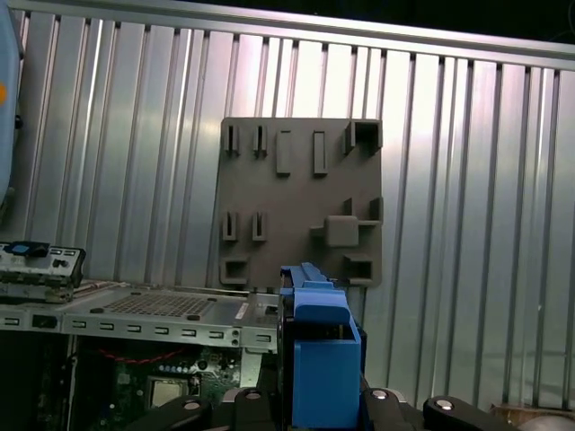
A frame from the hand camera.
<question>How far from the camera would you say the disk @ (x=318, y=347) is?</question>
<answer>It's 4.3 in away.</answer>
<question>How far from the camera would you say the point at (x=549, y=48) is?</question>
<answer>It's 18.8 in away.</answer>
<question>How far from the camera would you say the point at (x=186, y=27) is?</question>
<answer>It's 18.6 in away.</answer>
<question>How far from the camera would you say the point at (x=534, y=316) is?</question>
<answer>It's 18.3 in away.</answer>
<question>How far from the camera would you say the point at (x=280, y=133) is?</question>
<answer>It's 17.8 in away.</answer>
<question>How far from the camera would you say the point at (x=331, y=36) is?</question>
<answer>It's 18.7 in away.</answer>
